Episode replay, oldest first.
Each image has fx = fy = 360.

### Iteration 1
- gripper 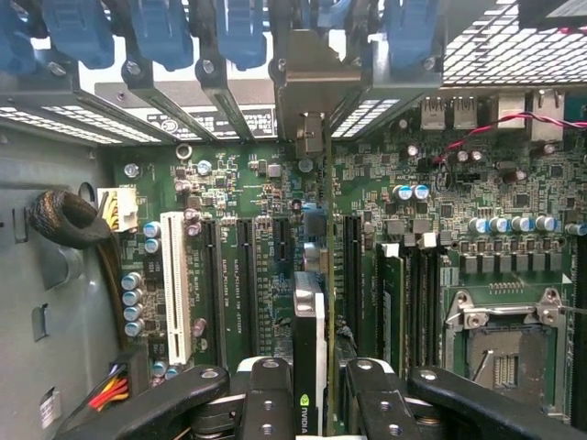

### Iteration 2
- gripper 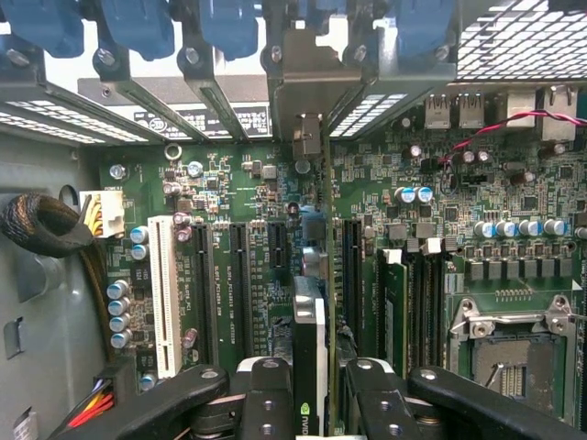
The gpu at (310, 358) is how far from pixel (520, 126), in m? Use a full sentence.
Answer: Between pixel (520, 126) and the gpu at (310, 358), the distance is 0.147 meters.
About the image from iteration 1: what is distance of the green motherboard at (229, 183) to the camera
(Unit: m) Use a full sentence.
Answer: The z-distance from the camera to the green motherboard at (229, 183) is 0.209 meters.
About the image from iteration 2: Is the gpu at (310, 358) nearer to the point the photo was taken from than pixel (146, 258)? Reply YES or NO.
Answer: YES
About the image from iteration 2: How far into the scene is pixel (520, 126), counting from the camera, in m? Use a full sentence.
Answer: From the lens, pixel (520, 126) is about 0.172 meters away.
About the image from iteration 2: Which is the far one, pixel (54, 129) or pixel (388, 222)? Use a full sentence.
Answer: Between pixel (54, 129) and pixel (388, 222), the object deeper in the scene is pixel (388, 222).
